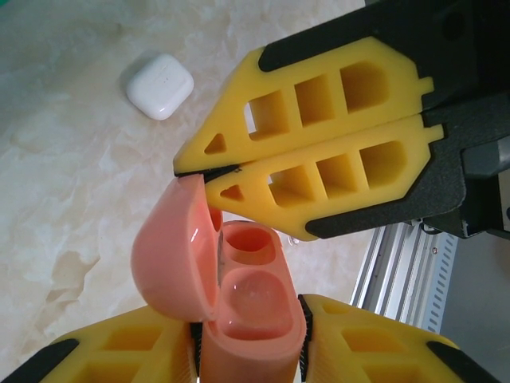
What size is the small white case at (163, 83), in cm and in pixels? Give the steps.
True size ~ 5.6 cm
Edge pixels: (139, 108), (182, 65)
Size in the image = sqrt((182 - 139)**2 + (108 - 65)**2) = 61 px
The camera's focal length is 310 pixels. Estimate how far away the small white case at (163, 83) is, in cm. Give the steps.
Depth = focal length * true size / size in the image = 310 * 5.6 / 61 = 28.5 cm
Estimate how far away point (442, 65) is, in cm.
6.9
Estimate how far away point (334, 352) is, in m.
0.061
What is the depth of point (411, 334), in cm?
6.5
